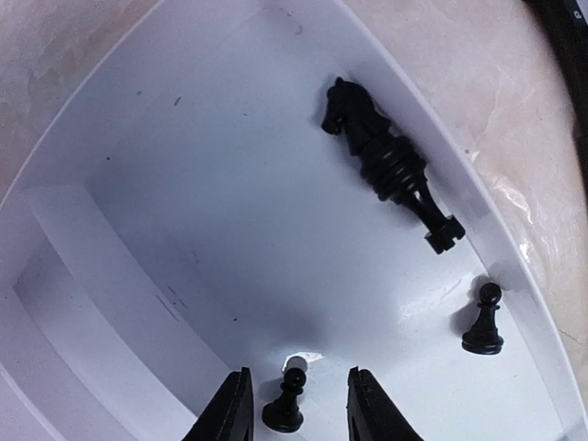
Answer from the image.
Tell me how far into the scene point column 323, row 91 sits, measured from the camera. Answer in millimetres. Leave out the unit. 101
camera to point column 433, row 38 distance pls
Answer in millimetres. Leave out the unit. 96
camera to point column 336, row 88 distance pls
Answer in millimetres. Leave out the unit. 96
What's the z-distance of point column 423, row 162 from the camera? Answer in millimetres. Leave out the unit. 92
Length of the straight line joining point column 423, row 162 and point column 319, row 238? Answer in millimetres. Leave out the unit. 41
